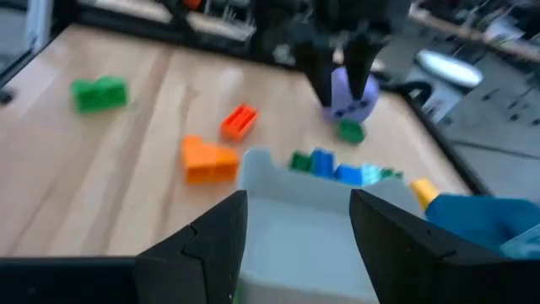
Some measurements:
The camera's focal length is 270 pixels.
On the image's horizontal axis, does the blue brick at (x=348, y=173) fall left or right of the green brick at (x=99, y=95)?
right
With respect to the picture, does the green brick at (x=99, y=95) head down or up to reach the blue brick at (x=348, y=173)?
down
